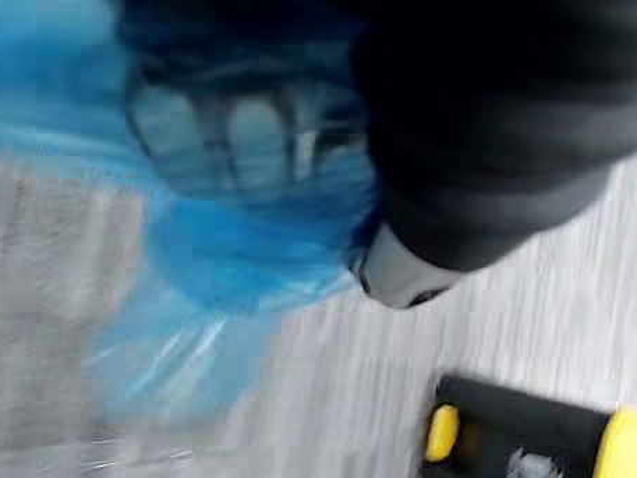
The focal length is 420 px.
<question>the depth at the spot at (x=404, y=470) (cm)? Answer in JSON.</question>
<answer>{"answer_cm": 99.9}</answer>
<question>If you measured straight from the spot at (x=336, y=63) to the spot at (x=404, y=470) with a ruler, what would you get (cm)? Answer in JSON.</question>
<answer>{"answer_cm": 111.7}</answer>
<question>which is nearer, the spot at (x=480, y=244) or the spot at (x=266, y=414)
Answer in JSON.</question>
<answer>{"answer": "spot at (x=480, y=244)"}</answer>
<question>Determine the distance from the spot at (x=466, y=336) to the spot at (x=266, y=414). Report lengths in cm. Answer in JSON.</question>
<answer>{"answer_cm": 60.9}</answer>
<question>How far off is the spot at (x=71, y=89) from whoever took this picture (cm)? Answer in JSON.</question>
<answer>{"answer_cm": 6.9}</answer>
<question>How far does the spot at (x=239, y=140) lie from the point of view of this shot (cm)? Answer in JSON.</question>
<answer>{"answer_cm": 9.3}</answer>
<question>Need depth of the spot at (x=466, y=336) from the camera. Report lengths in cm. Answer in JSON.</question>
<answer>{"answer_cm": 113.9}</answer>
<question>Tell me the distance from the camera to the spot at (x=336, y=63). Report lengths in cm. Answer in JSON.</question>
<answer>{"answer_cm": 7.5}</answer>
